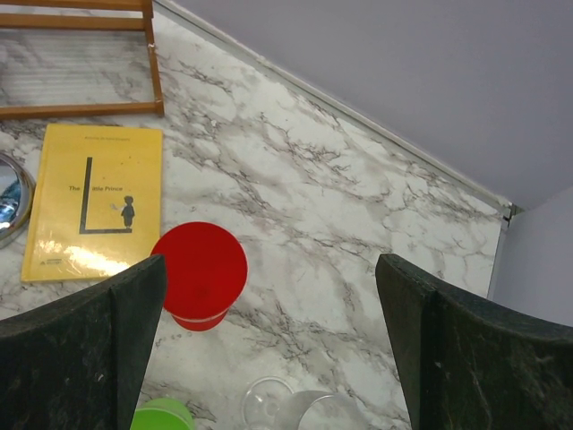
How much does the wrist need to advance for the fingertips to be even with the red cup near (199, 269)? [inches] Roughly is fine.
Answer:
3 in
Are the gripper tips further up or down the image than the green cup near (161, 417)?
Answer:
Up
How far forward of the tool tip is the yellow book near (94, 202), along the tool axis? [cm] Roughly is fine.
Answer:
22 cm
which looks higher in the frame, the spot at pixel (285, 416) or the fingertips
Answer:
The fingertips
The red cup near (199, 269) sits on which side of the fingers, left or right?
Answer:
Left
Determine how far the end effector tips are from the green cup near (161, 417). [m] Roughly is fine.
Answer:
0.18 m
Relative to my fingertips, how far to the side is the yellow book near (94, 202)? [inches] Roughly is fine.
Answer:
9 in left
